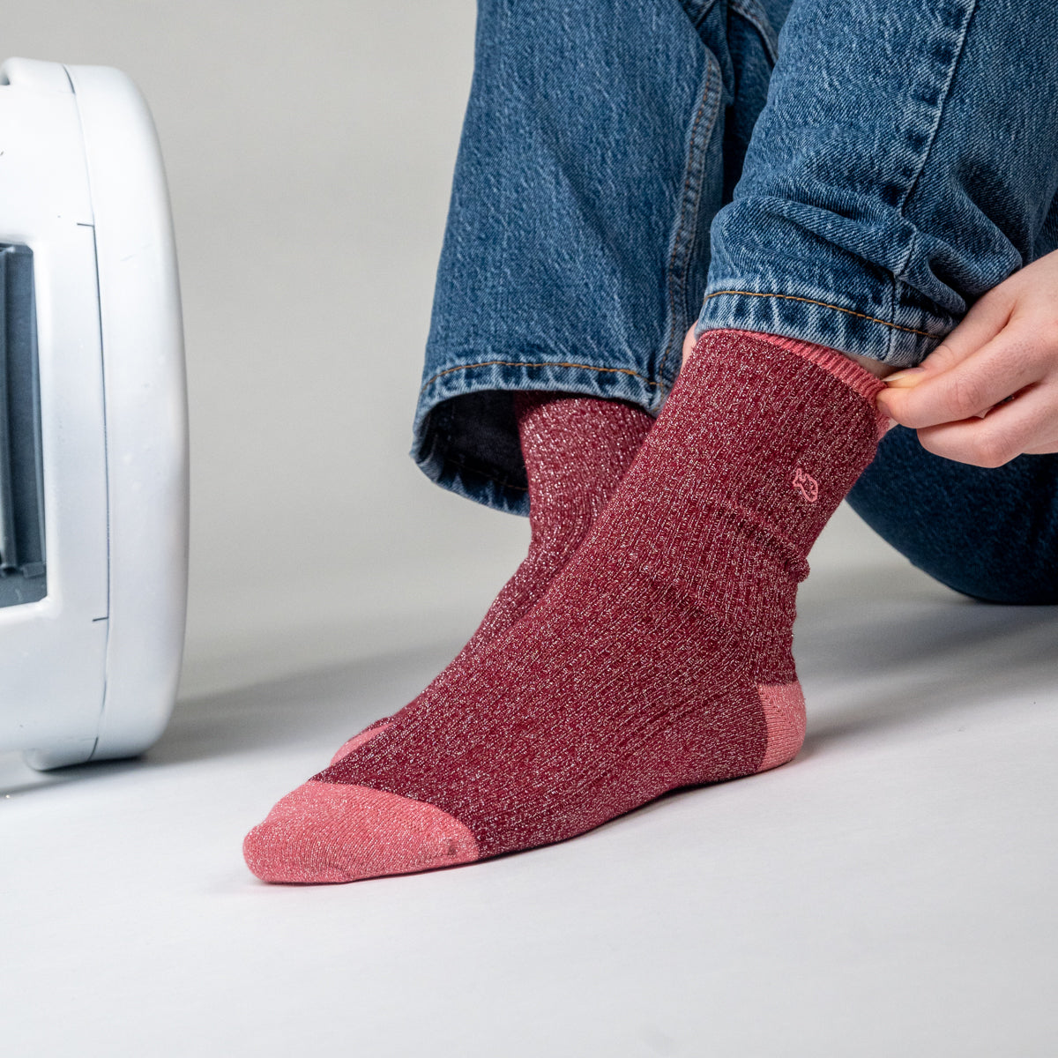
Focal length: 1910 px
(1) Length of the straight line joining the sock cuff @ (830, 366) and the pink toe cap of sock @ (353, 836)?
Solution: 280 mm
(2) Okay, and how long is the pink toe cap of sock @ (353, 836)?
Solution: 88 mm
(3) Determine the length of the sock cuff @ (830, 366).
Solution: 89 mm
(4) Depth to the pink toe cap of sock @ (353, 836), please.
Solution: 749 mm
